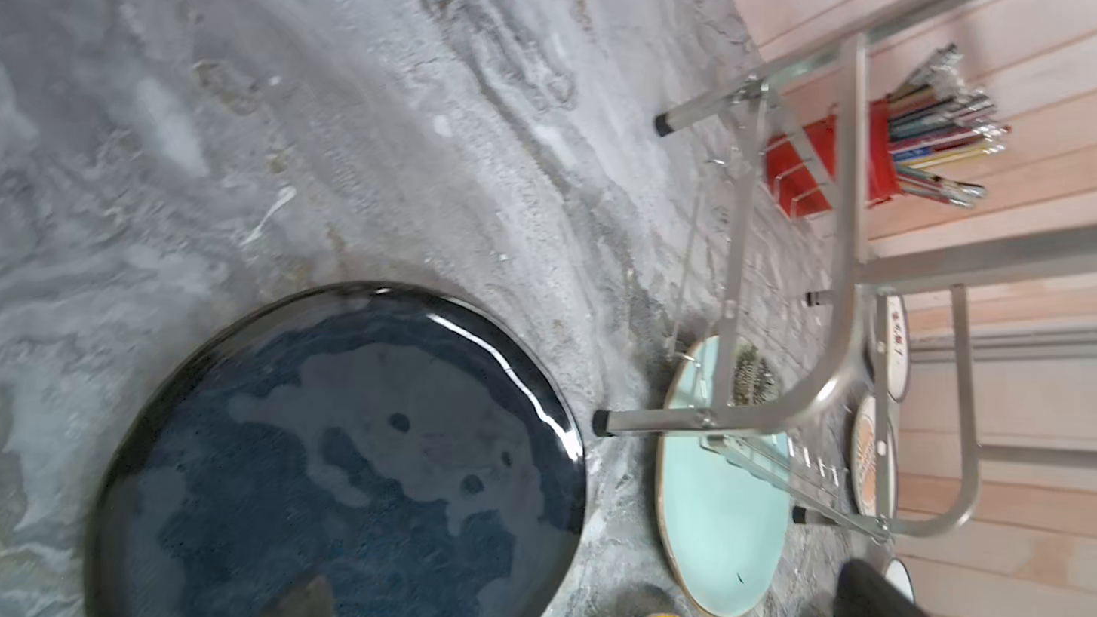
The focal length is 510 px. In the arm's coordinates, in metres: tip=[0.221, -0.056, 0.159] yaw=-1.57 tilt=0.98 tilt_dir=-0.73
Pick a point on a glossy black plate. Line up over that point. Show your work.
Glossy black plate: at (342, 463)
Where the gripper would land: (307, 506)
Offset right in the image: about 0.011 m
Offset up in the image: about 0.013 m
Image right, in the arm's axes = (cos(yaw), sin(yaw)) = (cos(-1.57), sin(-1.57)) = (0.001, -1.000)
Image up, in the arm's axes = (-sin(yaw), cos(yaw)) = (1.000, 0.001)
Move = offset right * image right + offset up * image up = 0.011 * (0.001, -1.000) + 0.013 * (1.000, 0.001) = (0.013, -0.011) m
Target = tip + move = (0.221, -0.056) + (0.013, -0.011) = (0.234, -0.067) m
Length of the move = sqrt(0.013^2 + (-0.011)^2) = 0.017 m
Lined up before the move (within 0.02 m)? 0.017 < 0.02, so yes
